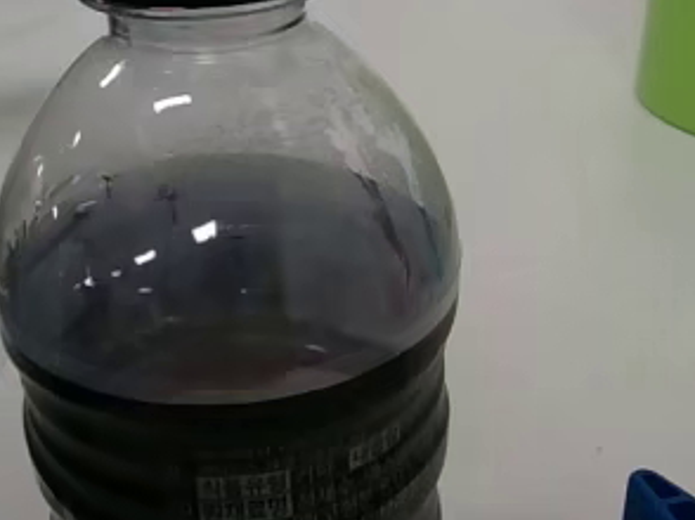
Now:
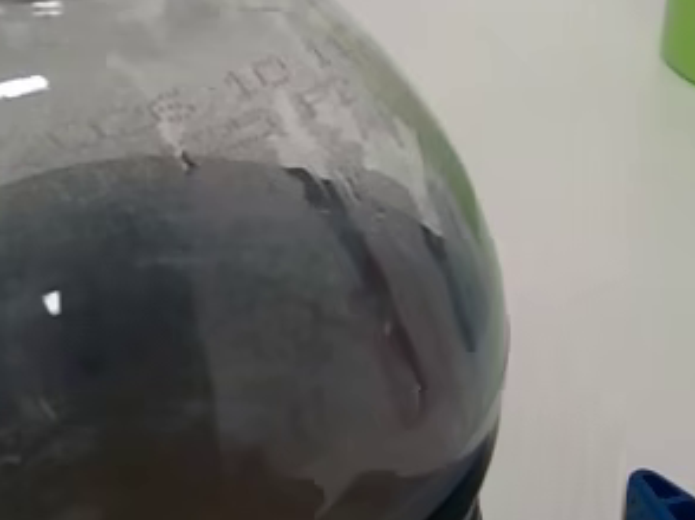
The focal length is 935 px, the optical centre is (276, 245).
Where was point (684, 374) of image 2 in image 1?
[637, 359]
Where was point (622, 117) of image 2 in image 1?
[599, 147]
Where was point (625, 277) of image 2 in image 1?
[593, 281]
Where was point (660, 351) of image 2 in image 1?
[619, 340]
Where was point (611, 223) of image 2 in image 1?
[584, 237]
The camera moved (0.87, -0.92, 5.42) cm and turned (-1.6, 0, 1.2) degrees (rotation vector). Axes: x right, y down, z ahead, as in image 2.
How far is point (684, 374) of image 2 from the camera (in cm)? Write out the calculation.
Match in image 1: (637, 359)
Lens distortion: small
Corrected for the turn = (637, 359) rotated by (1.6, 0, -1.2) degrees = (638, 325)
Shift in y = 325 - 374 = -49 px
Pixels from centre = 325 - 245 = 80 px
Depth = (focal length * move down - pixels from centre * move ahead) / shift = (935 * (-0.92) - 80 * 5.42) / (-49) = (-860.2 - 433.6) / (-49) = -1293.8 / (-49) = 26.4 cm
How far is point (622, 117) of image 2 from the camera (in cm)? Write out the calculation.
Match in image 1: (599, 147)
Lens distortion: small
Corrected for the turn = (599, 147) rotated by (1.6, 0, -1.2) degrees = (598, 114)
Shift in x = 598 - 622 = -24 px
Pixels from centre = 598 - 276 = 322 px
Depth = (focal length * move right - pixels from centre * move ahead) / shift = (935 * 0.87 - 322 * 5.42) / (-24) = (813.45 - 1745.24) / (-24) = -931.79 / (-24) = 38.8 cm
